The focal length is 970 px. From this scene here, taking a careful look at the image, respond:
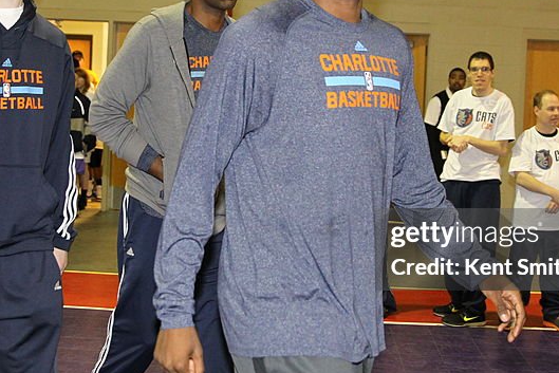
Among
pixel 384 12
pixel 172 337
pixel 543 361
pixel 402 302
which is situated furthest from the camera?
pixel 384 12

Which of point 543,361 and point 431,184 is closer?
point 431,184

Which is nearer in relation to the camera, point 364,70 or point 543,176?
point 364,70

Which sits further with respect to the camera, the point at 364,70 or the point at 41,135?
the point at 41,135

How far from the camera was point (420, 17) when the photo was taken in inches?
519

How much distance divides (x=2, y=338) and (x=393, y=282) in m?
6.17

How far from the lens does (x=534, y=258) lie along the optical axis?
8.01 m

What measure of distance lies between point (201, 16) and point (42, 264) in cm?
138

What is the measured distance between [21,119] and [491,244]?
18.1 ft

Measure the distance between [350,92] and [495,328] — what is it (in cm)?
538

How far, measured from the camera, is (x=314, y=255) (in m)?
2.57

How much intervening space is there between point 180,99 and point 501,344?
4.02 metres

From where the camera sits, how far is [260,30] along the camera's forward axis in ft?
8.59

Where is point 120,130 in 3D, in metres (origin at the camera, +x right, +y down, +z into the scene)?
(-0.66, -0.23, 4.05)

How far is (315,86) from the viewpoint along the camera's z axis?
2607mm

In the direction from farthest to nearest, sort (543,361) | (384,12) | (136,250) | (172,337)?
(384,12)
(543,361)
(136,250)
(172,337)

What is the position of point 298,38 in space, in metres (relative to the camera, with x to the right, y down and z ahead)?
(0.05, -0.41, 2.65)

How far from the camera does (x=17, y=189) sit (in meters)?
3.22

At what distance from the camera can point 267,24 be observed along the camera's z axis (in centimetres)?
264

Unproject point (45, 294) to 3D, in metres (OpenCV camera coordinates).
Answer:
(-0.78, 0.36, 3.28)

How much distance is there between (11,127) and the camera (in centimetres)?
322

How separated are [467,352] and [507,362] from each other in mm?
324

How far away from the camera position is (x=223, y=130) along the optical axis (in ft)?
8.47
